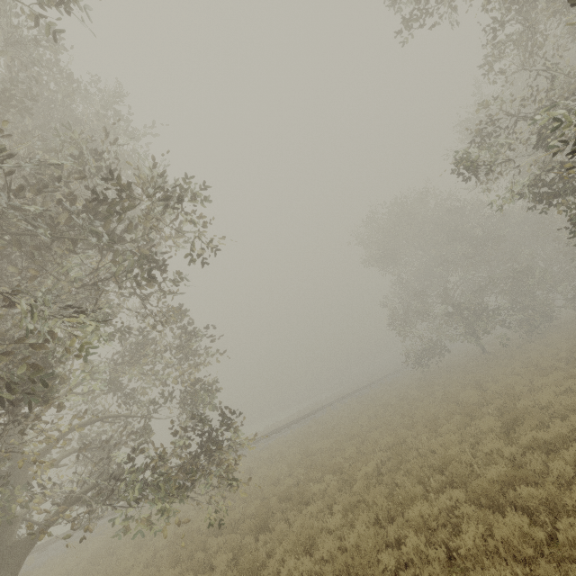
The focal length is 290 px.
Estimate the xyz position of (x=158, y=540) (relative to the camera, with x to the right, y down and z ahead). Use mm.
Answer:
(-5203, 10169, 11602)

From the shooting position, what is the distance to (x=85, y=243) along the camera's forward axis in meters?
6.21

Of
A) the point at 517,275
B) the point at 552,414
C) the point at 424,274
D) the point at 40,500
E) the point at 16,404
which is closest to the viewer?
the point at 16,404

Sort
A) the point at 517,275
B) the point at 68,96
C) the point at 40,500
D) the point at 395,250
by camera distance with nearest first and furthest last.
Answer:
the point at 40,500
the point at 68,96
the point at 517,275
the point at 395,250

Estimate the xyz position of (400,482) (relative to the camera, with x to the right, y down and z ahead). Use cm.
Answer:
(338, 587, 868)

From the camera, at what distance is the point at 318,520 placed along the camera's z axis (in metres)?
8.52

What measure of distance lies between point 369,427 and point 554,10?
17959mm

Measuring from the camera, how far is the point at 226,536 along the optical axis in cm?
959

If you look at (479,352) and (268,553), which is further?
(479,352)

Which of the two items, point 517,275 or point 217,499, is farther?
point 517,275

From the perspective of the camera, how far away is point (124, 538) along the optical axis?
13023 millimetres

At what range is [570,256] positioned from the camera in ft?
81.2

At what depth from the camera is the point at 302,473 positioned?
12.9m

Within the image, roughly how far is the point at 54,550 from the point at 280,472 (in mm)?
14268

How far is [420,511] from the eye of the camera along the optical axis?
624 centimetres

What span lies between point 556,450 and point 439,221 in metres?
21.9

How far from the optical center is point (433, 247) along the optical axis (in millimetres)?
26312

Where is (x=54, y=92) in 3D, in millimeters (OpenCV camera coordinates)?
(-6792, -5692, 8375)

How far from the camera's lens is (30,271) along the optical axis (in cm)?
514

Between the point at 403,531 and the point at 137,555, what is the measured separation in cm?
1018
